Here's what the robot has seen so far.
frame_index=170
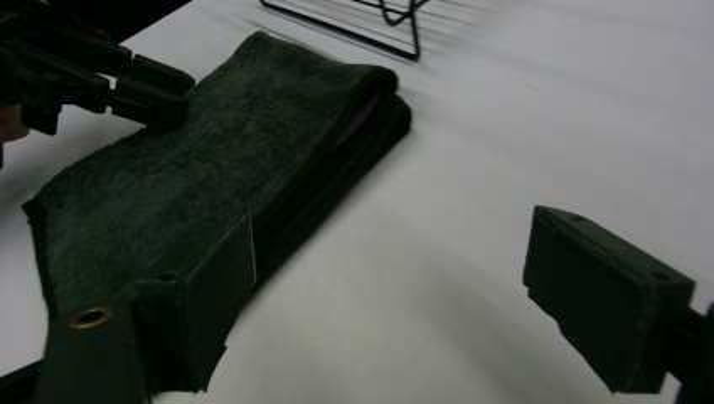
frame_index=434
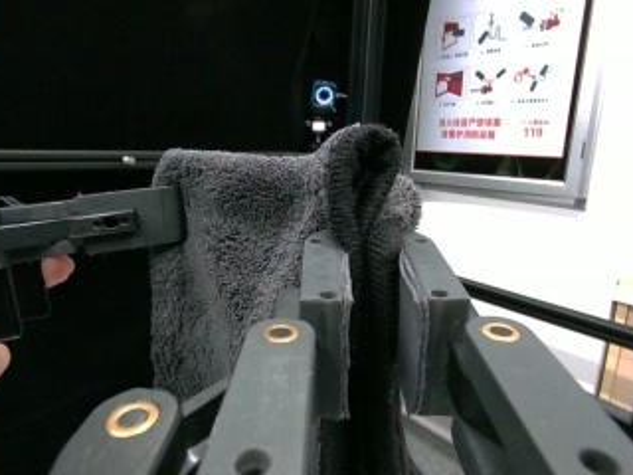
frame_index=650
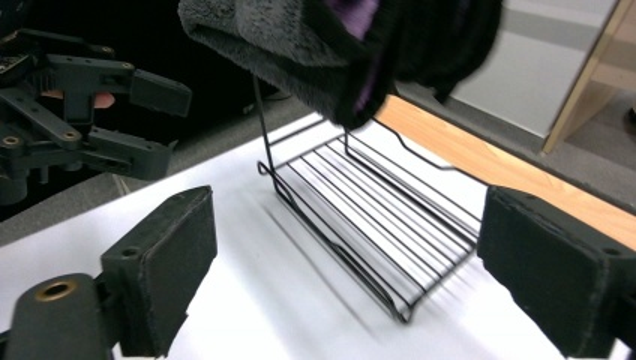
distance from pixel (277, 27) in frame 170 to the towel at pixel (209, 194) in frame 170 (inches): 8
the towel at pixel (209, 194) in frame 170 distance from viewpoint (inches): 7
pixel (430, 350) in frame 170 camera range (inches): 5
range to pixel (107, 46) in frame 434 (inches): 38
